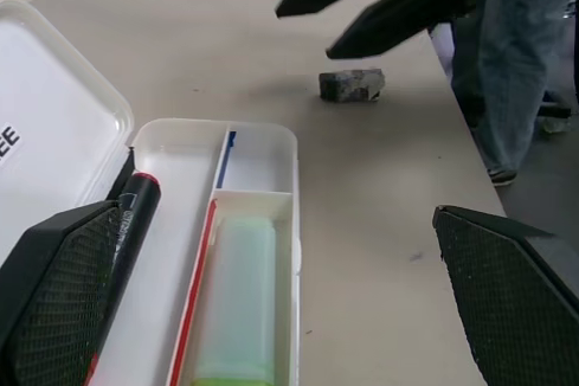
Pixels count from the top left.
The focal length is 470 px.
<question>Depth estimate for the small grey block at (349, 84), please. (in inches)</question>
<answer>approx. 11.3 inches</answer>
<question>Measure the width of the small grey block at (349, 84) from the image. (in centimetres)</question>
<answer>approx. 2.0 centimetres</answer>
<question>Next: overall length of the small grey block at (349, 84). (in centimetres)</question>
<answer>approx. 4.1 centimetres</answer>
